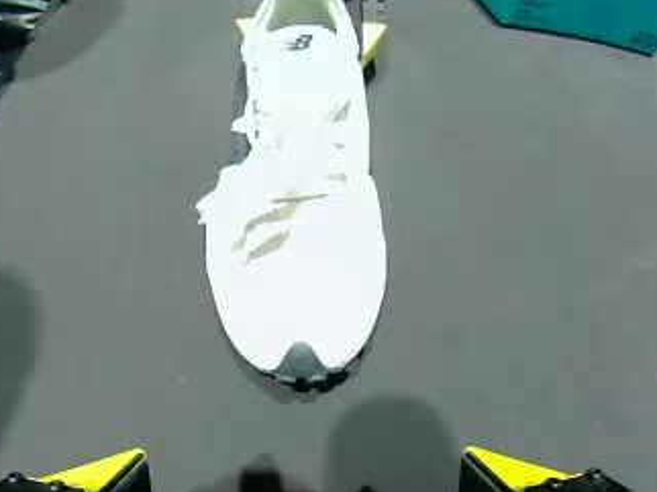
A grasp on the white shoe requires a jaw opening of about 9 cm.
Ranking the dark table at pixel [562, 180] and the white shoe by depth, the farther comes out as the dark table.
